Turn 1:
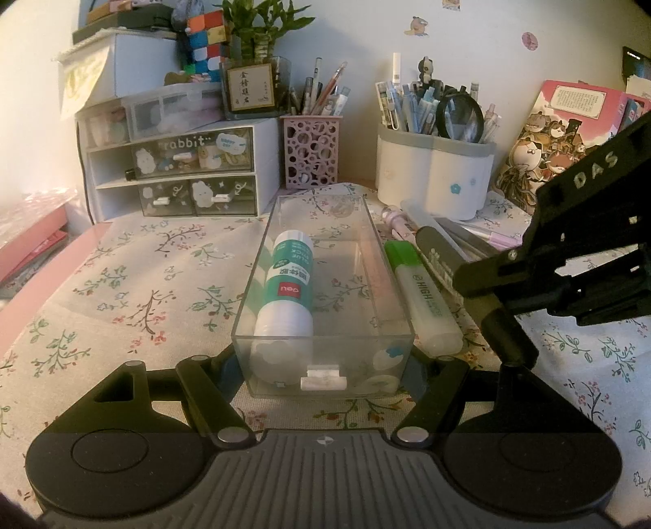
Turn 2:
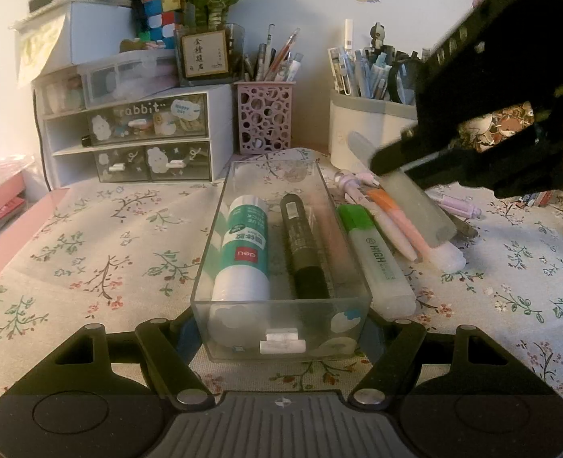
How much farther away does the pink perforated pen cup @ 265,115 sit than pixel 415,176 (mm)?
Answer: 196 mm
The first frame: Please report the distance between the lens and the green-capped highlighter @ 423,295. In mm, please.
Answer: 182 mm
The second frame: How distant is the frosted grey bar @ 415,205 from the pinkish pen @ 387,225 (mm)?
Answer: 74 mm
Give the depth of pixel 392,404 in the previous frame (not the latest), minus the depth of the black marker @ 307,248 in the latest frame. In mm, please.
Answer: -37 mm
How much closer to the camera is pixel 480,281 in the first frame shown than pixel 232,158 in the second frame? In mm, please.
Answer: 239 mm
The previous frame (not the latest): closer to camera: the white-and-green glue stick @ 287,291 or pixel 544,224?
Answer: Pixel 544,224
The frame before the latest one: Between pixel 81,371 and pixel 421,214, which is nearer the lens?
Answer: Pixel 81,371
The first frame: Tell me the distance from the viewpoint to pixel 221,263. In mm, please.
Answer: 224 mm
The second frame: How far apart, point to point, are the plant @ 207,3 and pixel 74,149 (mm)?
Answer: 234 mm
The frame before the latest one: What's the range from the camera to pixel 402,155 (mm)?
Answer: 285 mm
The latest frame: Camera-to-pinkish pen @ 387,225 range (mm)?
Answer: 223 mm
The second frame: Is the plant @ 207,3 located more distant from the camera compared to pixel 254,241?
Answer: Yes
